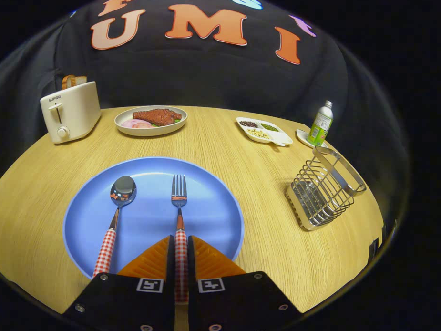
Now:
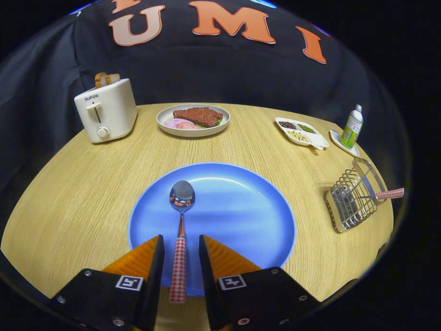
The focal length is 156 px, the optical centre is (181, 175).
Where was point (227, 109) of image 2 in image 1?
[187, 111]
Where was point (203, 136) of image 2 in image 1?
[157, 135]
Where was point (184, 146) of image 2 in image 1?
[136, 145]
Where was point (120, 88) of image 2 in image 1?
[83, 90]
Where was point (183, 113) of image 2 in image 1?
[142, 114]
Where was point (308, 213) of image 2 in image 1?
[266, 209]
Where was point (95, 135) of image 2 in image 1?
[55, 136]
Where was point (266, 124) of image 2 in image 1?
[226, 123]
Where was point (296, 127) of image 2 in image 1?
[258, 125]
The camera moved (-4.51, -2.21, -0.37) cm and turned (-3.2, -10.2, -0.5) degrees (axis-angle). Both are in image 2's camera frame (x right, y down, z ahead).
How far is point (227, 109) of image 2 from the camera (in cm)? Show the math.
Match in image 1: (187, 111)
Lens distortion: too large to triangulate
Depth by eye ≈ 48.5 cm
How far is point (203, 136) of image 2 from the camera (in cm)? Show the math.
Match in image 1: (157, 135)
Lens distortion: too large to triangulate
Depth by eye ≈ 34.1 cm
